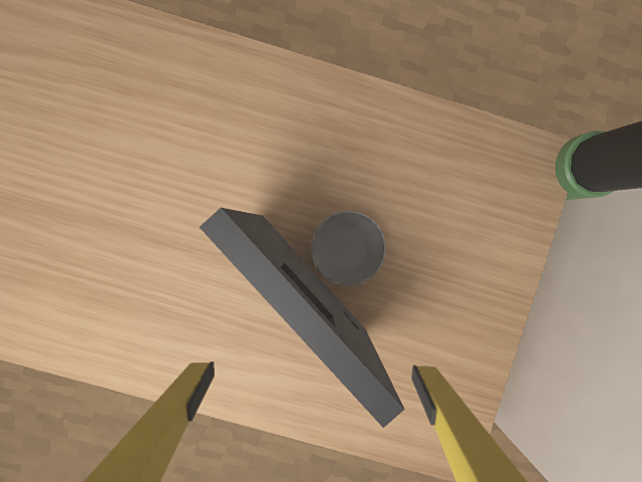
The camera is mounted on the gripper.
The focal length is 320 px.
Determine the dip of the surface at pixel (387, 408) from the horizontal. 0°
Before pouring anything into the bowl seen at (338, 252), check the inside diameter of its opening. 3.8 in
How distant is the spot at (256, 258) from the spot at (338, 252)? 8.4 in
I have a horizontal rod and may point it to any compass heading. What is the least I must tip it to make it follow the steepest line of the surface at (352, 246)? 0°
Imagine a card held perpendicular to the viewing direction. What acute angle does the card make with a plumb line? 87°
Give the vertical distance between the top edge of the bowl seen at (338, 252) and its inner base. 0.9 in
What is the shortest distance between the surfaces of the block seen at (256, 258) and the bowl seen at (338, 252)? 0.3 in
